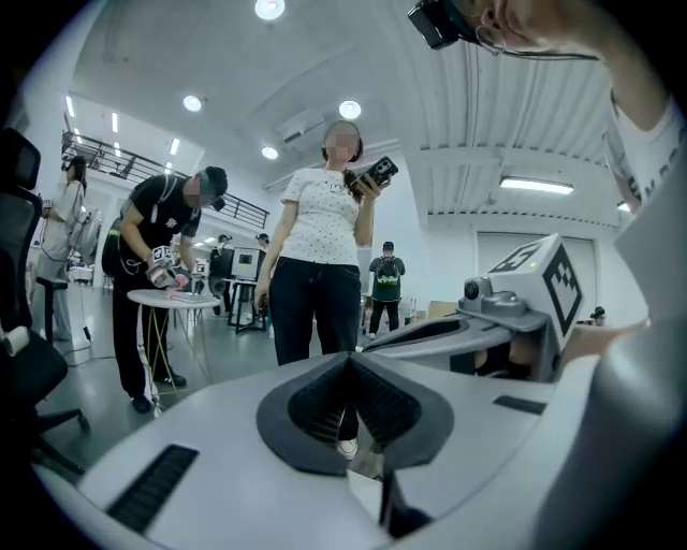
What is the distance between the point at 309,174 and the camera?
0.645 m

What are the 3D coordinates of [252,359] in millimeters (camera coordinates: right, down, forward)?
(-912, 842, 1352)

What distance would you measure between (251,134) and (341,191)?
5.853 meters

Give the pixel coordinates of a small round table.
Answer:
(170, 302)

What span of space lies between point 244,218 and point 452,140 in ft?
20.269

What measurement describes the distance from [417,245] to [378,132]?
325.0cm

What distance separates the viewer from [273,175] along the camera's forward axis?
555.9cm

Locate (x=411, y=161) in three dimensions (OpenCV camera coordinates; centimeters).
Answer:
(79.2, -135.0, 164.1)

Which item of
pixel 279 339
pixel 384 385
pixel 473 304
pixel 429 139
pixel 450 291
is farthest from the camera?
pixel 450 291

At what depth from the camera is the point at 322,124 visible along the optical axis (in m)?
3.411

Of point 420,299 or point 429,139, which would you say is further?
point 420,299

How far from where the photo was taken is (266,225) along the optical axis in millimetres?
5820

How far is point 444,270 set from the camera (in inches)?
125.06

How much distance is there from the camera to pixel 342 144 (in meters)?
0.631

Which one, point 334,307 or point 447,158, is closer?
point 334,307

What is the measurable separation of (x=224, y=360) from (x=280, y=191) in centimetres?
639.0

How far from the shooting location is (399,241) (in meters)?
3.655

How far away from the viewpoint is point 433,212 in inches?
125.93
